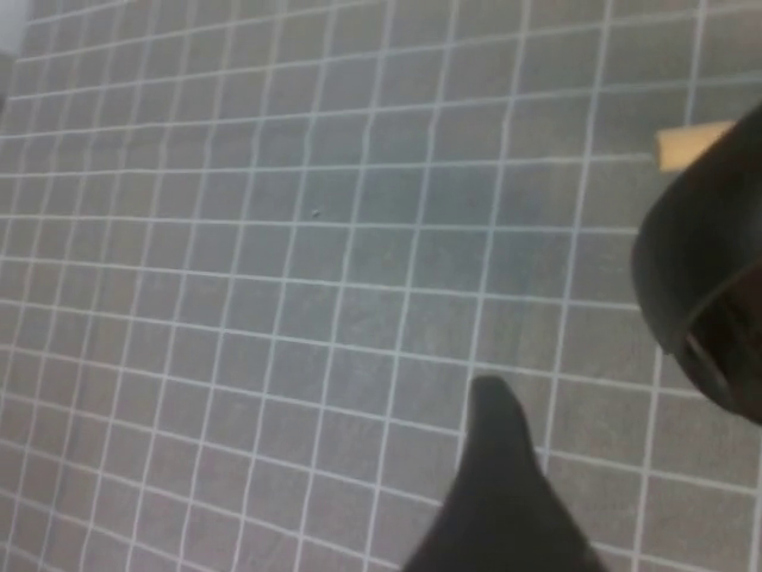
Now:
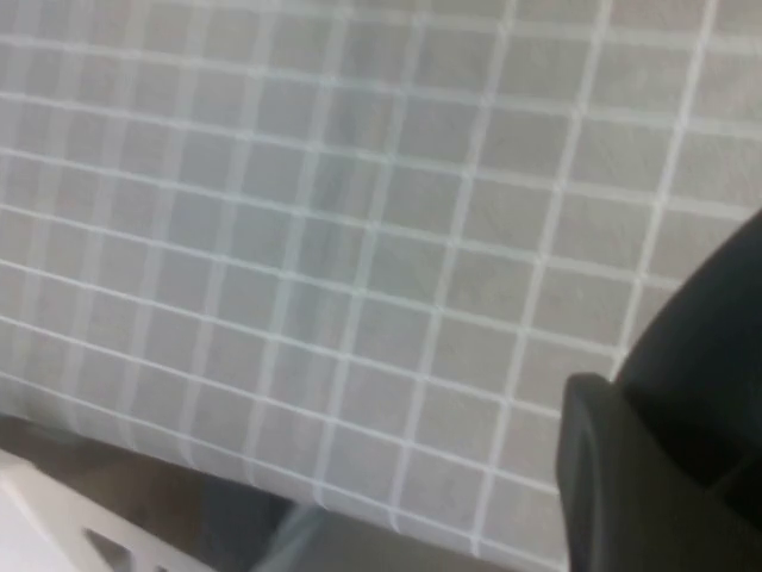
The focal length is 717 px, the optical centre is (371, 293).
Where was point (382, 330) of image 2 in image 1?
out of view
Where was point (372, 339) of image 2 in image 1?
out of view
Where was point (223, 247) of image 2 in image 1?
out of view
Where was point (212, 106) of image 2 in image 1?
[346, 455]
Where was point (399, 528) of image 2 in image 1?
out of view
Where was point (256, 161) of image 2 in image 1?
[392, 518]
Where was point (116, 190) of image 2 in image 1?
[250, 537]
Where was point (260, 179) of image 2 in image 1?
[396, 539]
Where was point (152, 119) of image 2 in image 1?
[288, 465]
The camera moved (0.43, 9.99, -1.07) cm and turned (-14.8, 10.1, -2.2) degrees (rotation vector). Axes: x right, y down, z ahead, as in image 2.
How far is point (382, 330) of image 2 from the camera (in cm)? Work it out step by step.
Match in image 1: out of view, so can't triangulate
Depth ≈ 41.2 cm
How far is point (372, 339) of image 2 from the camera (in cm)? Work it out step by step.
Match in image 1: out of view, so can't triangulate
Depth ≈ 41.4 cm
